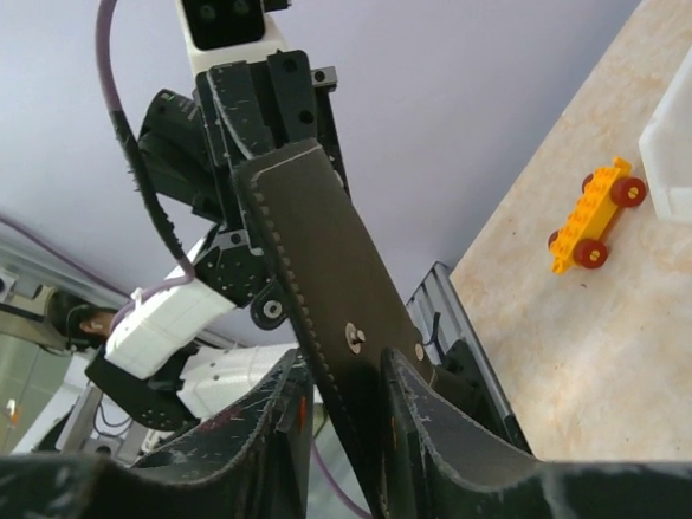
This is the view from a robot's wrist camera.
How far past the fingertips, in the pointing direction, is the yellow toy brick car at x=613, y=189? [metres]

0.285 m from the fingertips.

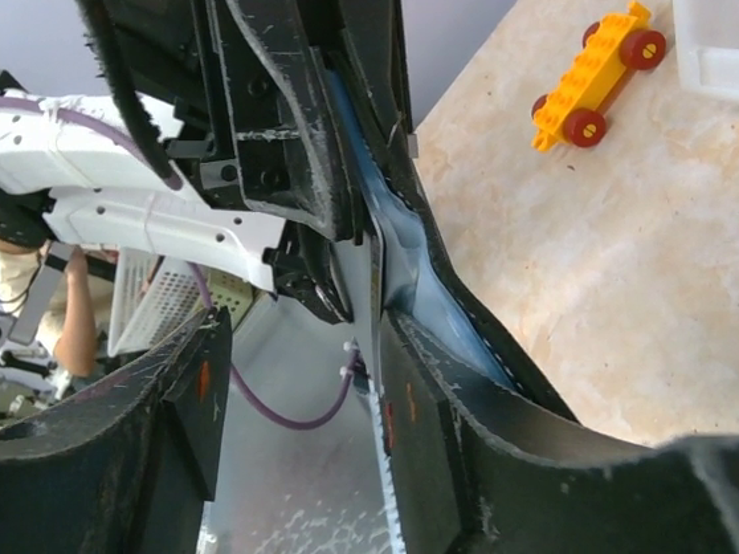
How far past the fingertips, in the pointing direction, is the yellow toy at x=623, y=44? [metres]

0.280 m from the fingertips.

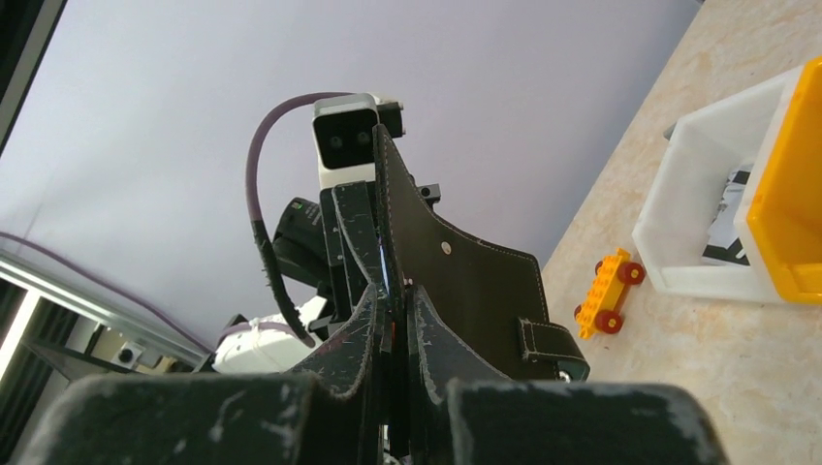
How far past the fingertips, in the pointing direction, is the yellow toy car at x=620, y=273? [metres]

0.204 m from the fingertips.

